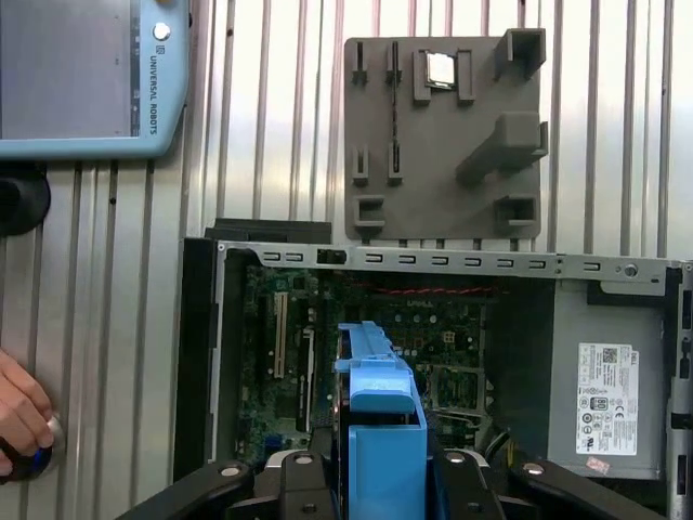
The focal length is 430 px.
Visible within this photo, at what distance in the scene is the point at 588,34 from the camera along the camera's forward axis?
1.530 feet

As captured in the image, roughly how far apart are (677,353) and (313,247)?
25.7cm

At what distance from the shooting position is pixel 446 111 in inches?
17.95

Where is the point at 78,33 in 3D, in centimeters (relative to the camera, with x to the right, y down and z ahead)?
(-27.6, -24.1, 44.1)

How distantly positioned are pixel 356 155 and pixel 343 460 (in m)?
0.351

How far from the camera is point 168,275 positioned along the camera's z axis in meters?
0.464

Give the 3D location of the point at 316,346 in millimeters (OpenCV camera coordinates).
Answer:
(-24, 70, 373)

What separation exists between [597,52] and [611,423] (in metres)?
0.393

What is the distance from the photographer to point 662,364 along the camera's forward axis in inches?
11.69

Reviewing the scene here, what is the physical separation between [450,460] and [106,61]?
499mm

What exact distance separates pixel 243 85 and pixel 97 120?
154mm

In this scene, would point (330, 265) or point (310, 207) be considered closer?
point (330, 265)

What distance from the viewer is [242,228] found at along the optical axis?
0.315 metres

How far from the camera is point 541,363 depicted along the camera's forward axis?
12.38 inches

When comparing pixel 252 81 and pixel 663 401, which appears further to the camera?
pixel 252 81

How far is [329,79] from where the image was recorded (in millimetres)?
468

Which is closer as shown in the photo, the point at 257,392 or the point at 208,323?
the point at 208,323

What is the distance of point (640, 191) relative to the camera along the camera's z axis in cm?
46.0

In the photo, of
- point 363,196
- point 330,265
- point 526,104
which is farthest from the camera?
point 526,104

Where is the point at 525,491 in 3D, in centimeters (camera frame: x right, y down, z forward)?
(4.6, 5.7, 10.8)

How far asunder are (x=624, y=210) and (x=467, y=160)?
20.0 cm

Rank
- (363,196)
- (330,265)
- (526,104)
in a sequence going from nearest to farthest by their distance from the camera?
(330,265), (363,196), (526,104)

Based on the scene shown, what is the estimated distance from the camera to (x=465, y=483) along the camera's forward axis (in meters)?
0.101
